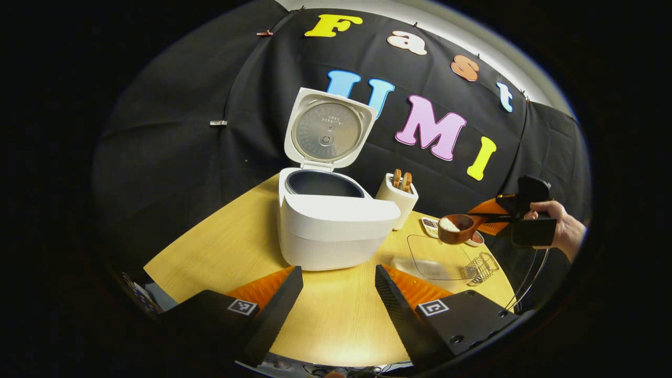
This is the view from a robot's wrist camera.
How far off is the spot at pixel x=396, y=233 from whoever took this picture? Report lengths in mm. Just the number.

562

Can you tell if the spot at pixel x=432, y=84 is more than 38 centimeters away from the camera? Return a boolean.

True

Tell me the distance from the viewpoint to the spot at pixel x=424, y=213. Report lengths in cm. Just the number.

85.5

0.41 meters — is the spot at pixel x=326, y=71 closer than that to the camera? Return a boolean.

False

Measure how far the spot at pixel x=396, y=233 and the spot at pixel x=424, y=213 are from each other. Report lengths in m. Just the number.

0.408

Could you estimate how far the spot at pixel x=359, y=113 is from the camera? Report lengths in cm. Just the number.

42.2

